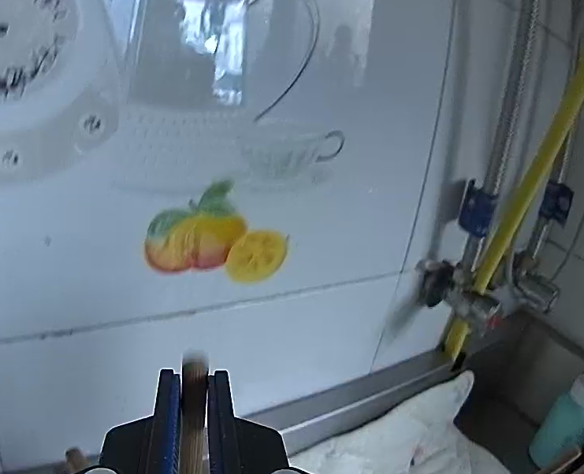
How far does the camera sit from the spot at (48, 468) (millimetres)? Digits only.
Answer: 270
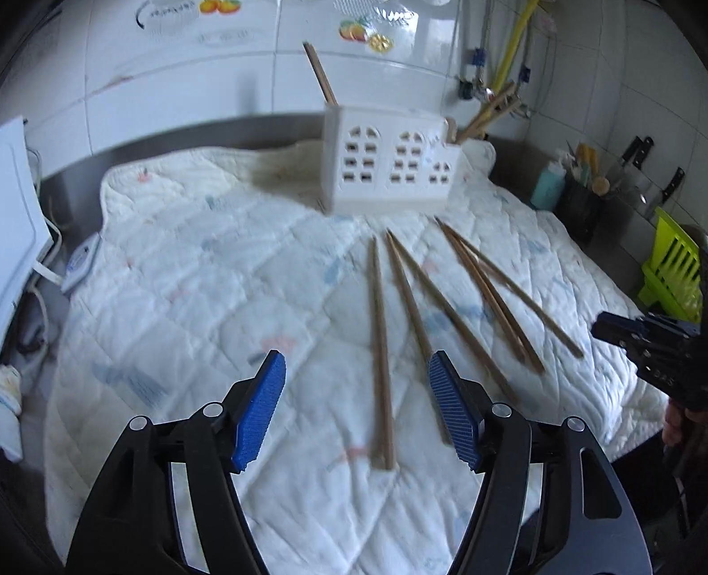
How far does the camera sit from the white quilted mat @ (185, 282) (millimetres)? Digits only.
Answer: 230
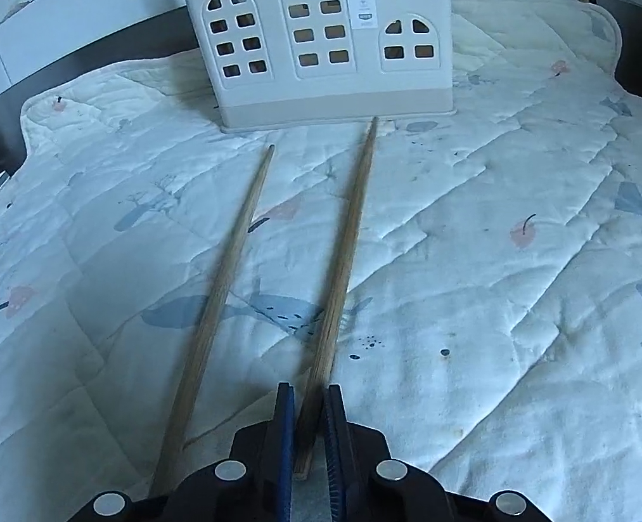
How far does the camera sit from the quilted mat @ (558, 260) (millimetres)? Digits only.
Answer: 153
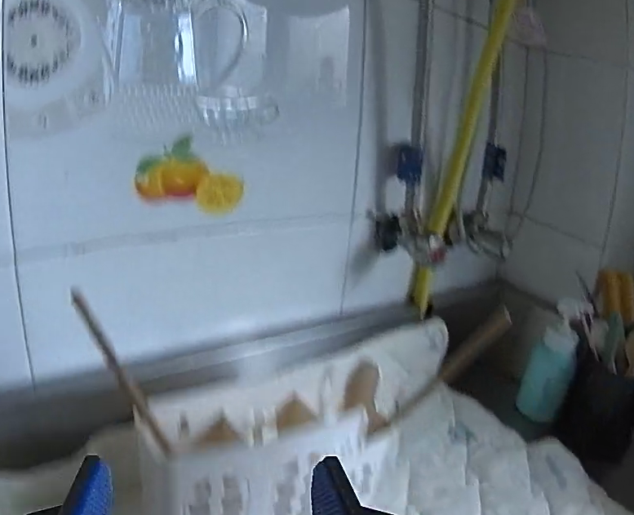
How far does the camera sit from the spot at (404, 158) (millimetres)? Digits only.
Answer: 519
